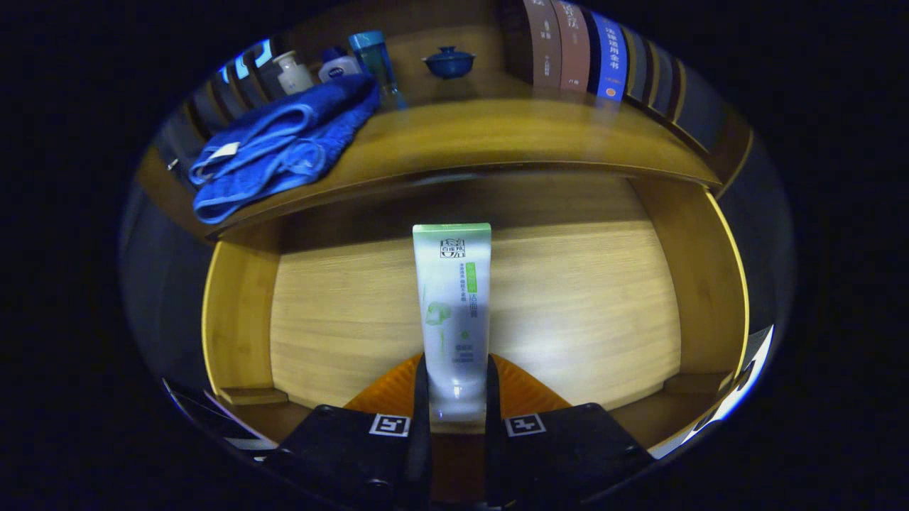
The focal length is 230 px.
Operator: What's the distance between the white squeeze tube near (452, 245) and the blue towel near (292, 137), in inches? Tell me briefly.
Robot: Looks like 5.9in.
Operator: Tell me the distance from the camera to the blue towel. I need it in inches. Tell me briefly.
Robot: Roughly 4.2in from the viewpoint.
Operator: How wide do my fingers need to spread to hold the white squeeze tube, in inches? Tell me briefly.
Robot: Looks like 1.3in.
